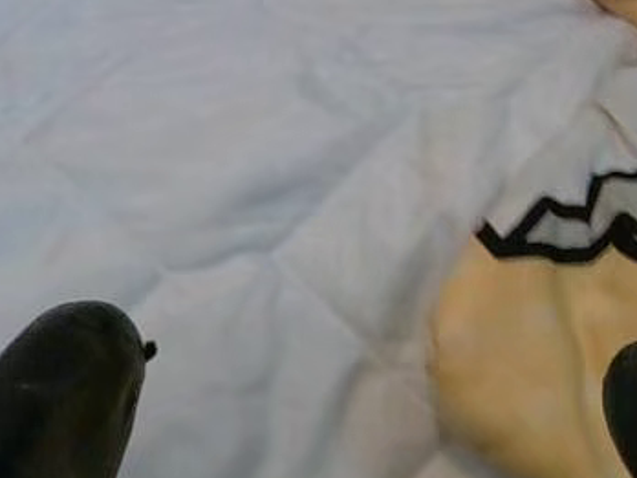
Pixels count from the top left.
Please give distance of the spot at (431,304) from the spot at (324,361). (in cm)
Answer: roughly 4.1 centimetres
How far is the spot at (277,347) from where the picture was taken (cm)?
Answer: roughly 25.0 centimetres
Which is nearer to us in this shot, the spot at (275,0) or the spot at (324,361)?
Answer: the spot at (324,361)
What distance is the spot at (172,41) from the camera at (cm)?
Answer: roughly 31.8 centimetres
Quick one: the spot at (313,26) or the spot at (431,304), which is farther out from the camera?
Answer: the spot at (313,26)
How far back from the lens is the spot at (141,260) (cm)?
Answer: roughly 25.8 centimetres
